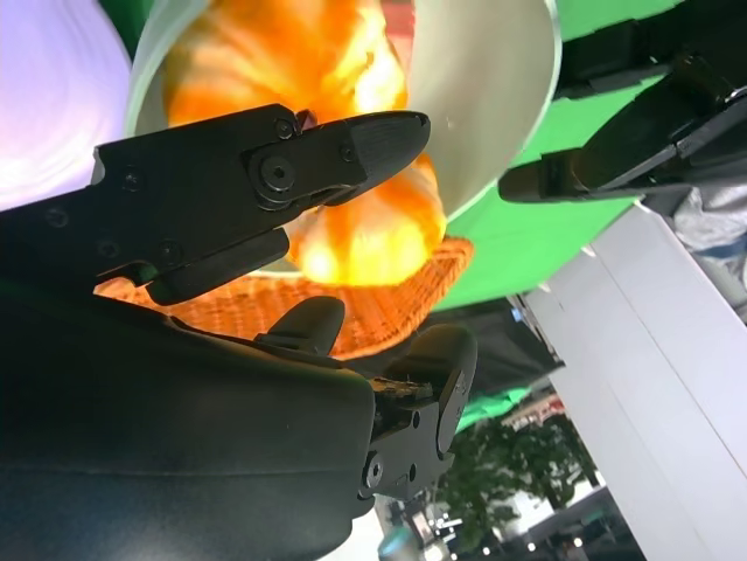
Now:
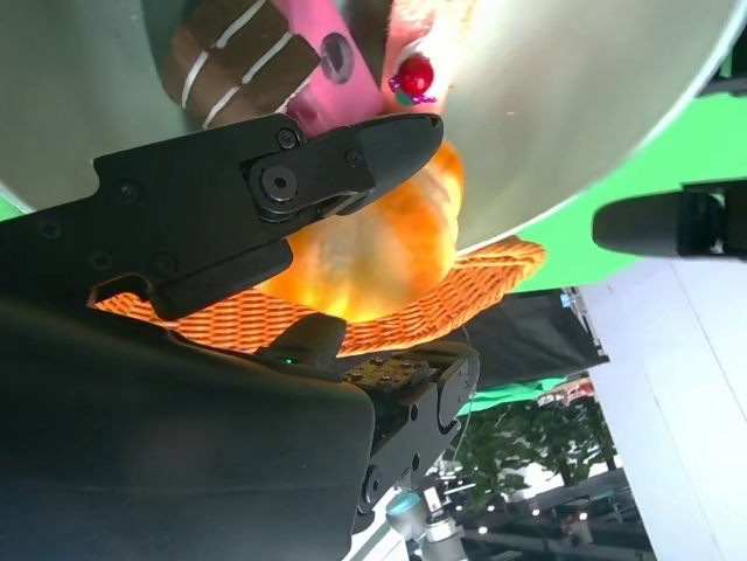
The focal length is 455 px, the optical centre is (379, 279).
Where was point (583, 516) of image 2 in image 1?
[577, 541]
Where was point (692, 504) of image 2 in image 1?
[670, 501]
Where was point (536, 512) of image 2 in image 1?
[532, 546]
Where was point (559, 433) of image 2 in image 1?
[539, 456]
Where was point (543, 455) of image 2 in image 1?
[527, 481]
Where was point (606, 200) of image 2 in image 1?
[522, 208]
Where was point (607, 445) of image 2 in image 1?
[587, 462]
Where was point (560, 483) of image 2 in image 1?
[549, 509]
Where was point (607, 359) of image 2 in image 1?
[563, 364]
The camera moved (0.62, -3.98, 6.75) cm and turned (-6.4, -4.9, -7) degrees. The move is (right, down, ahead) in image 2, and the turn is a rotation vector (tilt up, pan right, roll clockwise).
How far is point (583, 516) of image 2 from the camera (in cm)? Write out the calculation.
Match in image 1: (577, 541)
Lens distortion: small
With the camera's turn undone = (577, 541) rotated by (6.4, 4.9, 7) degrees = (581, 509)
Disparity in y = 509 - 516 = -7 px, too small to triangulate
Depth by eye ≈ 487.2 cm
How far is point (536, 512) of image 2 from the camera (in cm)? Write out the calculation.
Match in image 1: (532, 546)
Lens distortion: small
With the camera's turn undone = (532, 546) rotated by (6.4, 4.9, 7) degrees = (536, 506)
Disparity in y = 506 - 512 = -6 px, too small to triangulate
Depth by eye ≈ 533.0 cm
